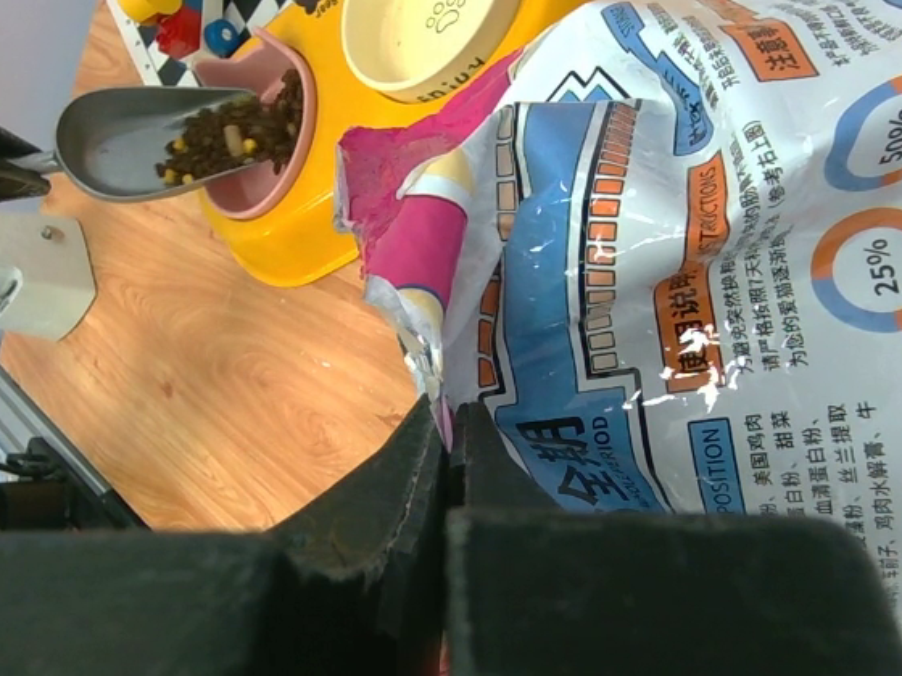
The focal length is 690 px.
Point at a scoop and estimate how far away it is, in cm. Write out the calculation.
Location: (119, 123)
Edge pixels: (132, 87), (132, 201)
Size in the image = 201 - 87 = 114 px
Physical size ≈ 8.2 cm
Distance = focal length · physical size / size in the image = 690 · 8.2 / 114 = 49.6 cm
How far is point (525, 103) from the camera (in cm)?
14.6
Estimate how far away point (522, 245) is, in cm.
14.1
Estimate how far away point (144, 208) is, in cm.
65.5
